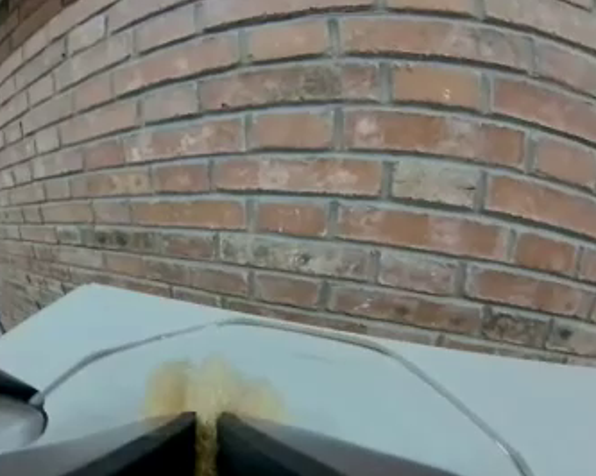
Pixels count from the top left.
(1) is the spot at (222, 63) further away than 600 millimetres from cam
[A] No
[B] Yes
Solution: A
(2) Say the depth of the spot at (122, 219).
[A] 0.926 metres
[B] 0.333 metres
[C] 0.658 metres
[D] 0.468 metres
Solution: D
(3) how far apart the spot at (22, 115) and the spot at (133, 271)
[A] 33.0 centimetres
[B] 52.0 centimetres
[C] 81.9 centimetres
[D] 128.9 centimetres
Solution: B
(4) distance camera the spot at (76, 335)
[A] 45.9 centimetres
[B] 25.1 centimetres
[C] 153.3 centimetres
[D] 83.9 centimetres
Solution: B
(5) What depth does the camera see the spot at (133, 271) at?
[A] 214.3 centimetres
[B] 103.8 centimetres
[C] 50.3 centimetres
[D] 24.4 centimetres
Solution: C
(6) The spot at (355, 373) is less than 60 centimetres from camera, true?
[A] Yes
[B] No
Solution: A
